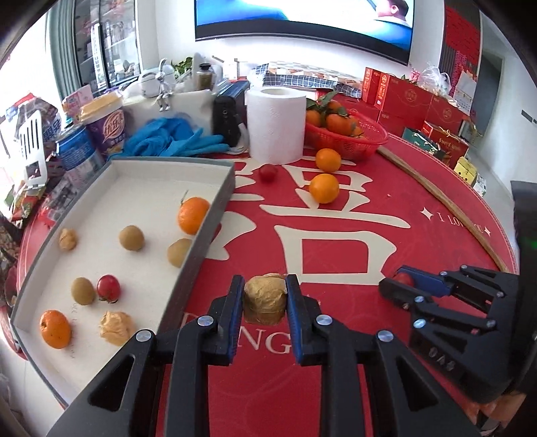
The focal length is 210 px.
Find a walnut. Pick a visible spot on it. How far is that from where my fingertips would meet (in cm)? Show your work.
Where the fingertips would meet: at (263, 283), depth ≈ 13.1 cm
Walnut: at (265, 303), depth ≈ 9.9 cm
Ahead = object depth − fingertip depth = 9.9 − 13.1 = -3.2 cm
Right of the fingertips ≈ 0.1 cm
Down from the fingertips ≈ 0.2 cm
Distance = √(ahead² + right² + down²) = √((-3.2)² + 0.1² + 0.2²) = 3.2 cm
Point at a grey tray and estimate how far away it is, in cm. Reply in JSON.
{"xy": [215, 215], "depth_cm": 19.1}
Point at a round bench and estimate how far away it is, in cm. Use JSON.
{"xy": [386, 208], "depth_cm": 23.2}
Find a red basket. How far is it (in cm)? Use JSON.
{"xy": [349, 143], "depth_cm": 25.8}
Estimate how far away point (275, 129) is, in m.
0.242
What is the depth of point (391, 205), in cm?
23.7
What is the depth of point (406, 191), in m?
0.259
